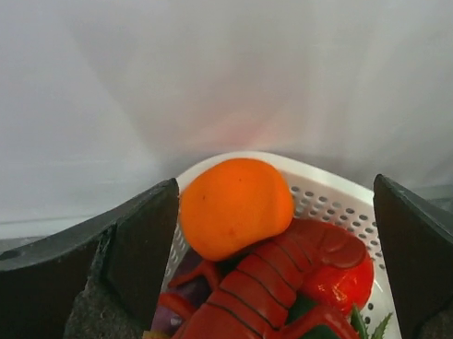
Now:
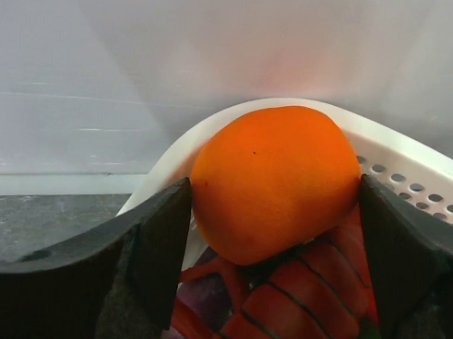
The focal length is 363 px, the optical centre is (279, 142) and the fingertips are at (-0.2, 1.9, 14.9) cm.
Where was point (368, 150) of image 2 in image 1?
[299, 182]
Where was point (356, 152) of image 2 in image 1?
[291, 185]
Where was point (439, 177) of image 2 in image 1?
[347, 196]
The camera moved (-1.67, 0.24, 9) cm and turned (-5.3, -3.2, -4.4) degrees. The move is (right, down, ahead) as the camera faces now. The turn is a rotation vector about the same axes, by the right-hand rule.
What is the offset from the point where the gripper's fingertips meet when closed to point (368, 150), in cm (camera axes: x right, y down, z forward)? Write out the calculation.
In image 1: (299, 182)
Lens distortion: small
Without the rotation = (299, 182) rotated by (5.3, 3.2, 4.4) degrees = (317, 151)
Parallax in x = 317 - 368 = -51 px
Pixels from centre = 317 - 279 = 38 px
Depth = (focal length * move right - pixels from centre * move ahead) / parallax = (363 * (-1.67) - 38 * 9) / (-51) = (-606.21 - 342) / (-51) = -948.21 / (-51) = 18.6 cm
Right of the camera = (x - centre x) * depth / focal length = (368 - 279) * 18.6 / 363 = 4.6 cm
Down from the camera = (y - centre y) * depth / focal length = (150 - 142) * 18.6 / 363 = 0.4 cm
Offset = (right, down, depth) - fingertips = (4.6, 0.4, 18.6) - (-0.2, 1.9, 14.9) = (4.8, -1.5, 3.7) cm
Is that point where the fingertips would close? no
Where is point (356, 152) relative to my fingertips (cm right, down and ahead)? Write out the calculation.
In image 1: (291, 185)
Lens distortion: small
Without the rotation = (291, 185) rotated by (5.3, 3.2, 4.4) degrees = (309, 153)
Parallax in x = 309 - 356 = -47 px
Pixels from centre = 309 - 279 = 30 px
Depth = (focal length * move right - pixels from centre * move ahead) / parallax = (363 * (-1.67) - 30 * 9) / (-47) = (-606.21 - 270) / (-47) = -876.21 / (-47) = 18.6 cm
Right of the camera = (x - centre x) * depth / focal length = (356 - 279) * 18.6 / 363 = 3.9 cm
Down from the camera = (y - centre y) * depth / focal length = (152 - 142) * 18.6 / 363 = 0.5 cm
Offset = (right, down, depth) - fingertips = (3.9, 0.5, 18.6) - (-0.2, 1.9, 14.9) = (4.1, -1.4, 3.7) cm
Is that point where the fingertips would close? no
